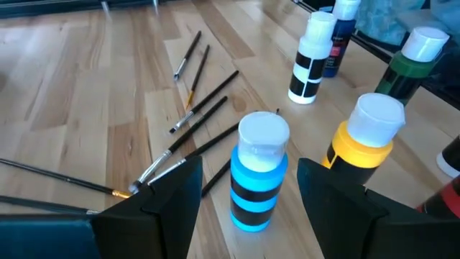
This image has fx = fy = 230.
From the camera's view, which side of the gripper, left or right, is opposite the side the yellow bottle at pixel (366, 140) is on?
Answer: left
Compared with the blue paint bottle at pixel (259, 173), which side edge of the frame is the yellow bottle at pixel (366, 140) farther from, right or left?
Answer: left
